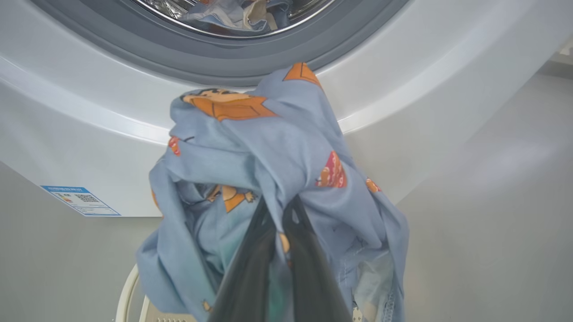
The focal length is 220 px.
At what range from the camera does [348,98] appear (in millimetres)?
216

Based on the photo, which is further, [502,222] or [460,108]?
[502,222]

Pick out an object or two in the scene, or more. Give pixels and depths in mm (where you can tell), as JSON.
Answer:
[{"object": "washing machine", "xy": [89, 129], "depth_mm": 208}, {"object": "garment", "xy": [277, 148]}, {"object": "laundry", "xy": [237, 13]}]

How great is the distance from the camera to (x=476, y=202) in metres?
0.484

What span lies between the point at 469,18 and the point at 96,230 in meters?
0.588

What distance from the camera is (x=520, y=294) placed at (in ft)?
1.220

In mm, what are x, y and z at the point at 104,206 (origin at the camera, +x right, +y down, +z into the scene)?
(-284, 79, 336)

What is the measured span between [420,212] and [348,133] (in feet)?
1.138

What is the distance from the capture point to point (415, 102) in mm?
202

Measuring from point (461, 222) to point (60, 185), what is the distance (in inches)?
27.75

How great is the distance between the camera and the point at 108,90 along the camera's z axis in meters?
0.196

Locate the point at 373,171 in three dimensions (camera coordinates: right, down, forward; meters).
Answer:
(0.119, 0.020, 0.298)

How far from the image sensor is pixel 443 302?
14.36 inches

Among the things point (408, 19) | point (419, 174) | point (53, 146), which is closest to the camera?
point (408, 19)

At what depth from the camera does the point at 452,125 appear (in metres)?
0.231

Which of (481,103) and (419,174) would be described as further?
(419,174)

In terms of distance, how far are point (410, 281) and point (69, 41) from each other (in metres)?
0.545

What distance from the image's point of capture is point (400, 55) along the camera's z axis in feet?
0.600
